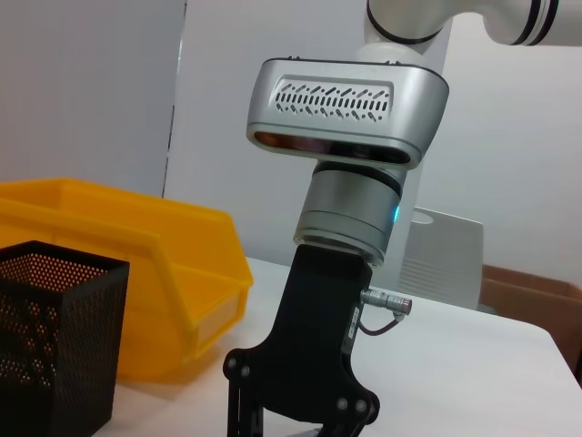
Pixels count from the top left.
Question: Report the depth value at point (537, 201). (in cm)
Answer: 260.8 cm

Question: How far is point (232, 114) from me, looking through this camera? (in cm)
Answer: 87.5 cm

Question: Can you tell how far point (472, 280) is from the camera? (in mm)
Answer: 1722 mm

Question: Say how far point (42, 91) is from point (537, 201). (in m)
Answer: 2.474 m

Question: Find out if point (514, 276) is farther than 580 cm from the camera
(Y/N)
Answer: N

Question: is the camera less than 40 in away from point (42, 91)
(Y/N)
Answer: Y

